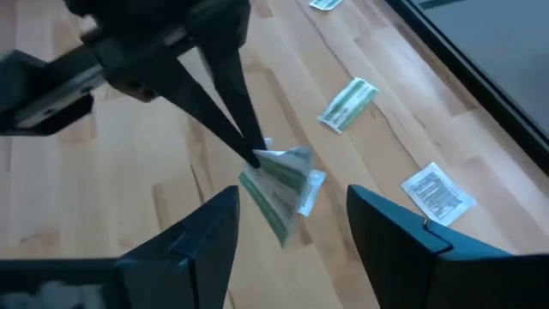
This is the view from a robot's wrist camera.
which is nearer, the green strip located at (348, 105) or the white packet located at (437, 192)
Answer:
the white packet
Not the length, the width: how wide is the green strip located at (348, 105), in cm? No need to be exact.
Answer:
3 centimetres
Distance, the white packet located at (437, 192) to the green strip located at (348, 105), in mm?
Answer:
137 millimetres
